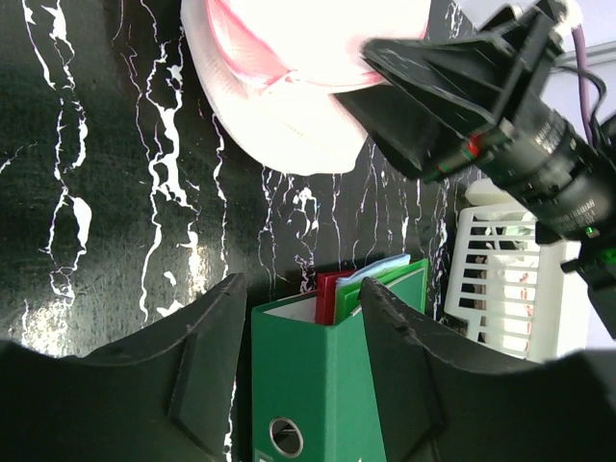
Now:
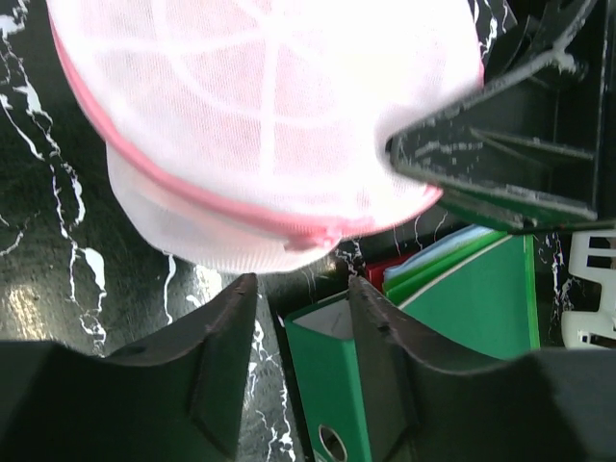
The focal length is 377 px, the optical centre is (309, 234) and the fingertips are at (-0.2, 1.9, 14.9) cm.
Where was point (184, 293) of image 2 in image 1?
[163, 268]
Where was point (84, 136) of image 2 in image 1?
[102, 80]
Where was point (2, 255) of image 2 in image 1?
out of view
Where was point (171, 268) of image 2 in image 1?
[157, 239]
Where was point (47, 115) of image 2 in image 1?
[70, 45]
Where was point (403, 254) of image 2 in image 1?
[342, 271]
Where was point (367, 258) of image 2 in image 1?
[316, 268]
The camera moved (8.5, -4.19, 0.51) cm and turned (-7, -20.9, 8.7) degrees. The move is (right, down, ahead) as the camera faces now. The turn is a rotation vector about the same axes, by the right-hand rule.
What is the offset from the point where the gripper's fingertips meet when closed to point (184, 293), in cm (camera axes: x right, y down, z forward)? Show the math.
In image 1: (163, 268)
Lens distortion: small
With the camera's turn undone = (163, 268) rotated by (7, 20.9, -8.7) degrees = (310, 231)
Parallax in x = 310 - 184 = 126 px
Pixels from centre = 310 - 309 = 1 px
Depth = (focal length * move right - pixels from centre * move ahead) / parallax = (377 * 8.5 - 1 * 0.51) / 126 = (3204.5 - 0.51) / 126 = 3203.99 / 126 = 25.4 cm
Right of the camera = (x - centre x) * depth / focal length = (184 - 309) * 25.4 / 377 = -8.4 cm
Down from the camera = (y - centre y) * depth / focal length = (293 - 234) * 25.4 / 377 = 4.0 cm
Offset = (right, down, depth) - fingertips = (-8.4, 4.0, 25.4) - (-0.2, 1.9, 14.9) = (-8.2, 2.1, 10.5) cm
Between the fingers? no
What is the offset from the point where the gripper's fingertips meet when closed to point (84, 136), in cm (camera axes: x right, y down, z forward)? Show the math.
In image 1: (102, 80)
Lens distortion: small
With the camera's turn undone = (102, 80) rotated by (7, 20.9, -8.7) degrees = (229, 69)
Parallax in x = 229 - 84 = 145 px
Pixels from centre = 229 - 309 = -80 px
Depth = (focal length * move right - pixels from centre * move ahead) / parallax = (377 * 8.5 - (-80) * 0.51) / 145 = (3204.5 - (-40.8)) / 145 = 3245.3 / 145 = 22.4 cm
Right of the camera ≈ -13.6 cm
Down from the camera ≈ -5.9 cm
Offset = (right, down, depth) - fingertips = (-13.6, -5.9, 22.4) - (-0.2, 1.9, 14.9) = (-13.4, -7.8, 7.5) cm
Between the fingers? no
